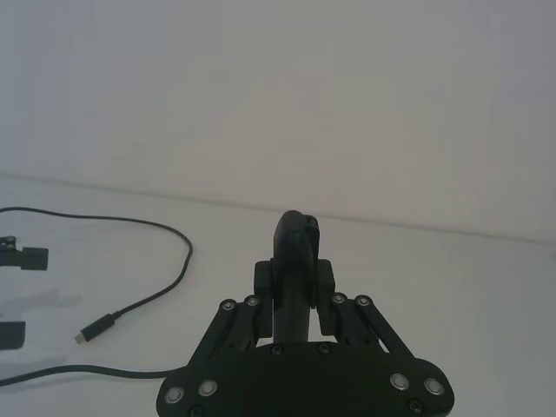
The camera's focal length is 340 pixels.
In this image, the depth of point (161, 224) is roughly 502 millimetres.
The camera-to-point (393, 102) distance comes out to 471 millimetres.
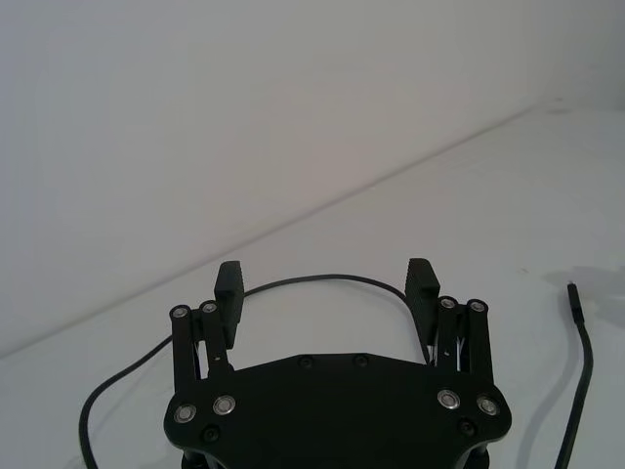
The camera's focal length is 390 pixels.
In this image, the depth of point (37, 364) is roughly 380 millimetres.
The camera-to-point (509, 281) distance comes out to 364 millimetres.
